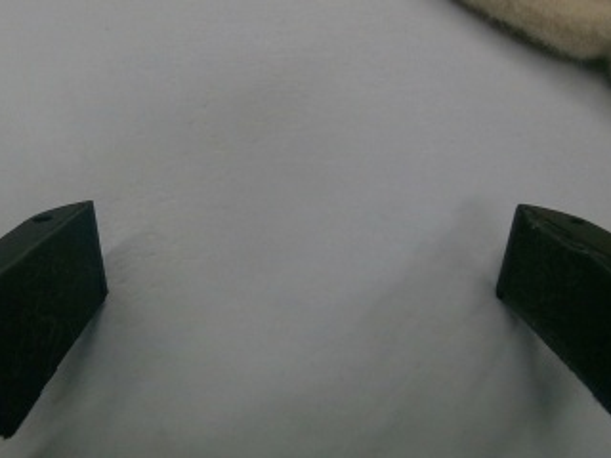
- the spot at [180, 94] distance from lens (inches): 4.7
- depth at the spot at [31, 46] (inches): 4.8
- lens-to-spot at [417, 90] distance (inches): 5.0
